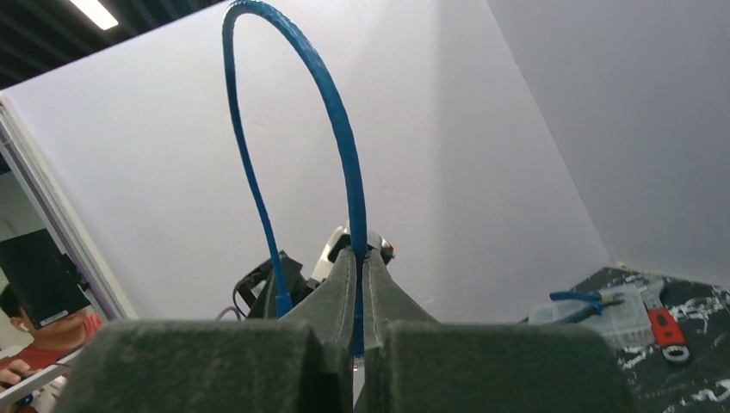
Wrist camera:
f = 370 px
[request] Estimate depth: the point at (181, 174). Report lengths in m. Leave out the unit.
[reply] 0.777
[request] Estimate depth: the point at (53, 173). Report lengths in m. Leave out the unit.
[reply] 0.742
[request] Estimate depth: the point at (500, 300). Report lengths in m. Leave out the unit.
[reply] 0.889
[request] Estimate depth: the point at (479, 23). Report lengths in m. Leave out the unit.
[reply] 0.876
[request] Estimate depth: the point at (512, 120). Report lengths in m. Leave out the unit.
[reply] 0.890
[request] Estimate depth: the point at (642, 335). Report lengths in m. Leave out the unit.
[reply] 0.604
